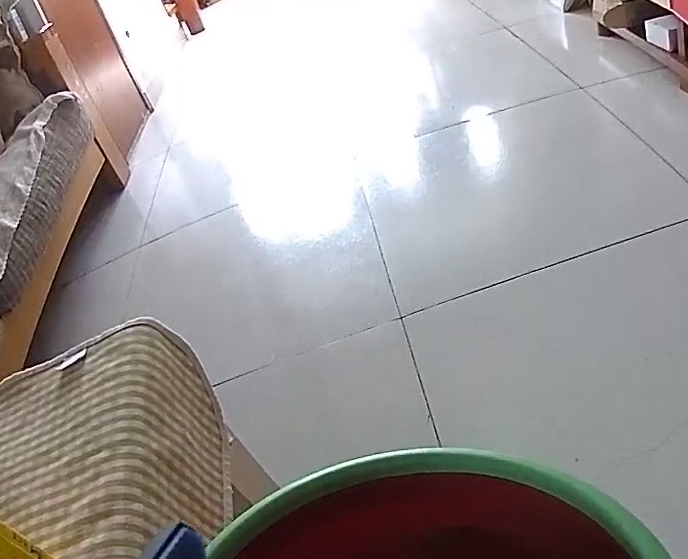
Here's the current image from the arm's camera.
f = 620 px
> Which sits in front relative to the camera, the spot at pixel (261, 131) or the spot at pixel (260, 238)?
spot at pixel (260, 238)
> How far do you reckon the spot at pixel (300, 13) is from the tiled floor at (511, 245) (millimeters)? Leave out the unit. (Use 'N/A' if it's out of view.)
2285
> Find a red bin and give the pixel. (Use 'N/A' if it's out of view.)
(436, 465)
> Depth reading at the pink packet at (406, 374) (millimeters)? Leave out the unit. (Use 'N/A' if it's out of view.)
N/A
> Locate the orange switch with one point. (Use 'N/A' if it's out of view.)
N/A
